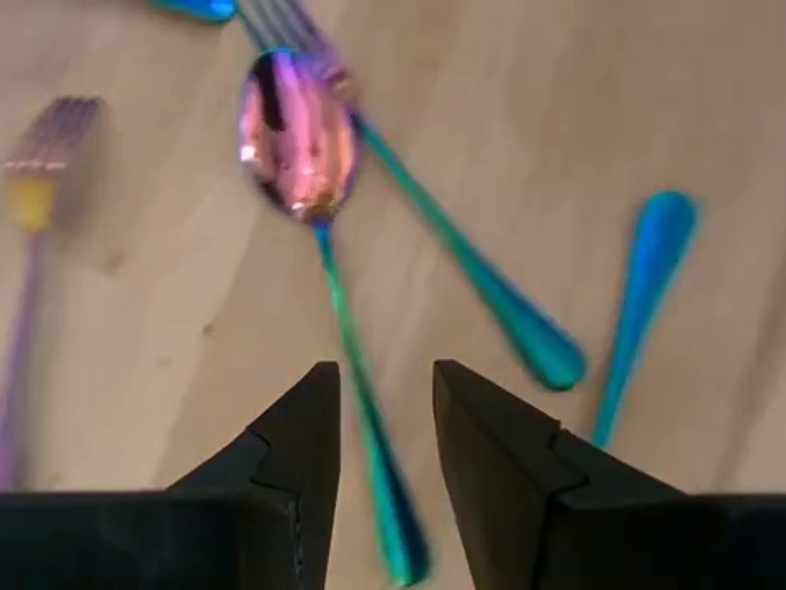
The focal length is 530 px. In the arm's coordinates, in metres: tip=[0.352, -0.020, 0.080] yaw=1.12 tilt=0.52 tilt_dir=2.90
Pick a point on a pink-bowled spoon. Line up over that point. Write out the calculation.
Pink-bowled spoon: at (302, 135)
Spot straight below the gripper: (398, 390)
Error right in the picture ~ -0.035 m
Error up in the picture ~ 0.094 m
Picture right, in the arm's axes = (cos(yaw), sin(yaw)) = (cos(1.12), sin(1.12)) = (0.436, 0.900)
Picture up, in the arm's axes = (-sin(yaw), cos(yaw)) = (-0.900, 0.436)
Move = error right * picture right + error up * picture up = -0.035 * (0.436, 0.900) + 0.094 * (-0.900, 0.436) = (-0.100, 0.009) m
Target = tip + move = (0.352, -0.020) + (-0.100, 0.009) = (0.252, -0.011) m
Length of the move = sqrt((-0.100)**2 + 0.009**2) = 0.100 m
Lined up to begin with (within 0.02 m)? 0.100 >= 0.02, so no
